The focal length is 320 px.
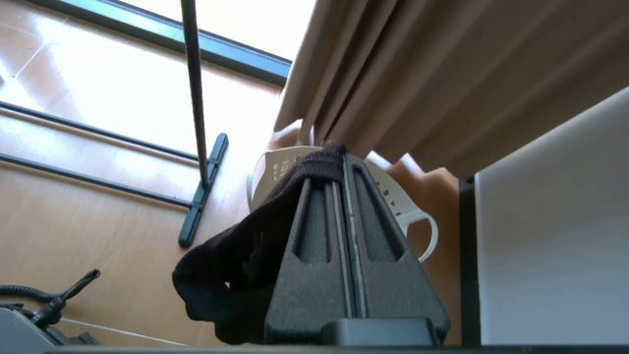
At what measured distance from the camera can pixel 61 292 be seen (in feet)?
2.644

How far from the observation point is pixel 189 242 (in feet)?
3.107
